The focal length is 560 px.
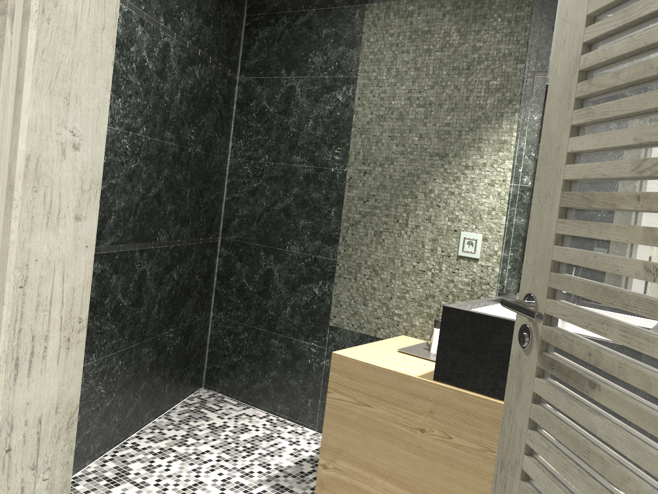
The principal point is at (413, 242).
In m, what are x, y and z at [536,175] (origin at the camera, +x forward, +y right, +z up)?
(1.49, 0.33, 0.18)

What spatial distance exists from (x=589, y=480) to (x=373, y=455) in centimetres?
152

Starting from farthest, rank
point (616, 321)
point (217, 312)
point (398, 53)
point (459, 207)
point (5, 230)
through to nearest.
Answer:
point (217, 312) → point (398, 53) → point (459, 207) → point (616, 321) → point (5, 230)

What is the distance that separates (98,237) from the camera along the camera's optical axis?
2566mm

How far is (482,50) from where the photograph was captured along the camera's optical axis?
9.72ft

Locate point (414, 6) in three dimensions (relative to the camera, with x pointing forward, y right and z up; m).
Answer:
(3.18, 0.01, 1.34)

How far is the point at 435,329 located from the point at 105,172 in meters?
1.71

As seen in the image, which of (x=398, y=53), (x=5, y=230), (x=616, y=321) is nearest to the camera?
(x=5, y=230)

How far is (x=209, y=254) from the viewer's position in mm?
3808

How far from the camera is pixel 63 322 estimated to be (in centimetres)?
74

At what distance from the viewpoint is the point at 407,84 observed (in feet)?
10.5

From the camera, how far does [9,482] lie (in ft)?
2.26

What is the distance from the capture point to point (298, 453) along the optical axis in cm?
315

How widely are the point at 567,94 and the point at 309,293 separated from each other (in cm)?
247

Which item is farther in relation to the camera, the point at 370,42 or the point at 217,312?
the point at 217,312

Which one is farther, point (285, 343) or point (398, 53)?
point (285, 343)

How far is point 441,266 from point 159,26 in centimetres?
190

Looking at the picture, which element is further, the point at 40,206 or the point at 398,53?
the point at 398,53

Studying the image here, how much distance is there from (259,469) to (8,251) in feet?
8.39

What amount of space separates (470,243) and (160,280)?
1764mm

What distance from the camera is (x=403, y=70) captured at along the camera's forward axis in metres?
3.21

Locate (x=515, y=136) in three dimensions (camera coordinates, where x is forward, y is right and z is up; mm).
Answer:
(2863, 523, 544)

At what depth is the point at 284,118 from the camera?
3659 mm
